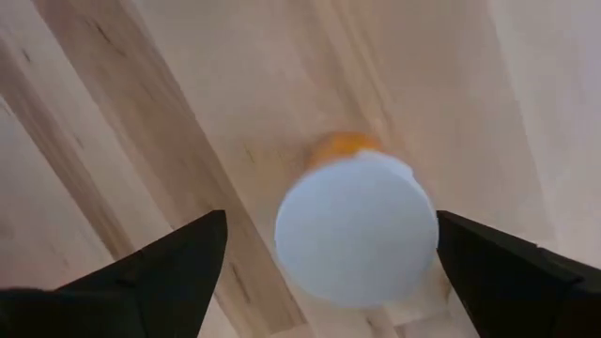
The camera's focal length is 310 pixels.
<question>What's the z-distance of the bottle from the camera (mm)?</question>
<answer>around 81 mm</answer>
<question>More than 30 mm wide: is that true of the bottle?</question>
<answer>yes</answer>
